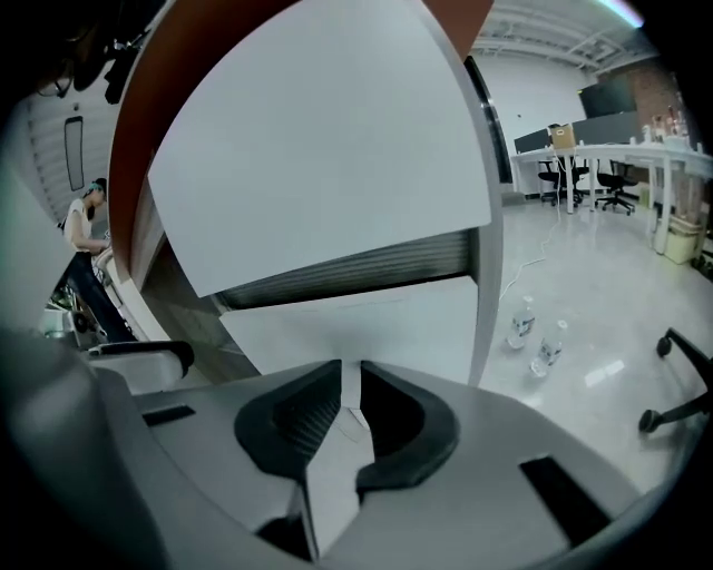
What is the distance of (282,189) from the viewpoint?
0.058m

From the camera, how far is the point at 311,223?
63 mm

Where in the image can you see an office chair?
[677, 413]

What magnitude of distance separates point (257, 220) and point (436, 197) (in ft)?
0.241

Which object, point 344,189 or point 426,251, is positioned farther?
point 426,251

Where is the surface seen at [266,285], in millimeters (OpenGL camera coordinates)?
(-66, -2, -113)

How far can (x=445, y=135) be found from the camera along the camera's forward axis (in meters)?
0.039

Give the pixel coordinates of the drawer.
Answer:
(379, 316)

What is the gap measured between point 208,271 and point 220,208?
49mm

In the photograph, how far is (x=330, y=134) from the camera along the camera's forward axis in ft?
0.150

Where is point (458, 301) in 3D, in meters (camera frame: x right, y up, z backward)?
(0.049, -0.009, -0.073)

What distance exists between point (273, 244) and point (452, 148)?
0.259 ft

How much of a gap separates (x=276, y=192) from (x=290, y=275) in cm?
5.5

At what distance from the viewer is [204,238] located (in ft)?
0.261

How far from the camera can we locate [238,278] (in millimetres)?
87

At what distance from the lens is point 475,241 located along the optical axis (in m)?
0.061

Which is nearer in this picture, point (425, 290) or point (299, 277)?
point (425, 290)

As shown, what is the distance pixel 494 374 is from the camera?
1.359ft
